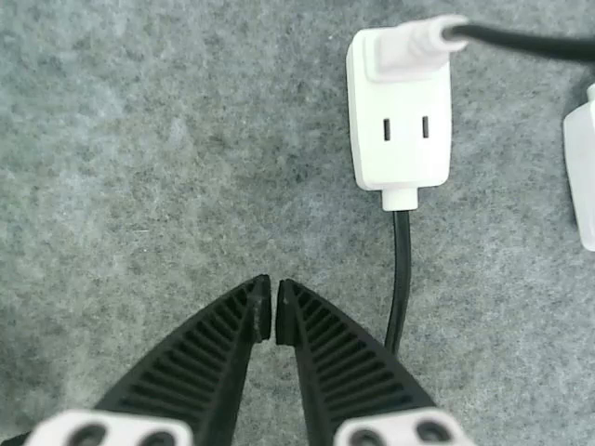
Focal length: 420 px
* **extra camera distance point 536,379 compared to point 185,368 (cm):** 7
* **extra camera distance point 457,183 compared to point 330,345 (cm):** 5
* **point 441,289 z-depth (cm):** 15
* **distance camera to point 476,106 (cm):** 15
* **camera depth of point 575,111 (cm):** 15
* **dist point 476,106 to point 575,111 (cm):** 3
